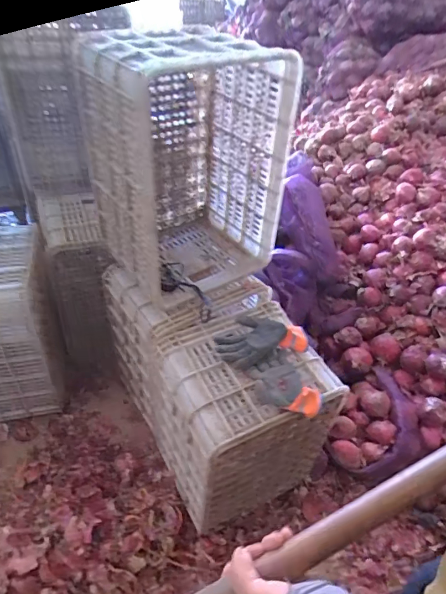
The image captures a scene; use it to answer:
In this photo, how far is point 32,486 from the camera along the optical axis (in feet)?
3.930

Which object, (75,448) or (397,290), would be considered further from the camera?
(397,290)

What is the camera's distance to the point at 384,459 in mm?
1220

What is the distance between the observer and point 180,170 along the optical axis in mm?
1176

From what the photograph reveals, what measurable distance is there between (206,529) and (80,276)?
81.2cm

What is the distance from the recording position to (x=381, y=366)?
145.0 cm

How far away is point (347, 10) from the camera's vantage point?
7.445ft

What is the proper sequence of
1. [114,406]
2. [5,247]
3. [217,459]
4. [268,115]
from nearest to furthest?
[217,459], [268,115], [5,247], [114,406]

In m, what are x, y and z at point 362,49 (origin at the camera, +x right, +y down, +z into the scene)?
(0.765, -1.355, 2.312)

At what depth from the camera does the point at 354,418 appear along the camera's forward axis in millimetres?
1303

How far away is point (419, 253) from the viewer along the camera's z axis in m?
1.525

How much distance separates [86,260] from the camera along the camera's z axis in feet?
4.145

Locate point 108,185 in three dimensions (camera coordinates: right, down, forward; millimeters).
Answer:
(-276, -268, 1016)

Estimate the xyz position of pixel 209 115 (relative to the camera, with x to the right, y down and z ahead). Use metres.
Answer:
(-0.035, -0.470, 1.096)

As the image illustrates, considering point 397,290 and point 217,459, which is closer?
point 217,459

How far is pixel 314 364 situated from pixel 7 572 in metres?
0.793

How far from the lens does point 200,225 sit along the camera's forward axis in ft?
4.175

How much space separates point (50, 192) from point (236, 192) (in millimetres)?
658

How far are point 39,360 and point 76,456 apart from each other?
31.5cm

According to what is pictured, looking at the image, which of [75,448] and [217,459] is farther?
[75,448]

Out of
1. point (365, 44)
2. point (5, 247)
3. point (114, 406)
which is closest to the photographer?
point (5, 247)

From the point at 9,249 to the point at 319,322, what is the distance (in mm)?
1035

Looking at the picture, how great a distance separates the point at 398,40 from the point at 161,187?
1.891m
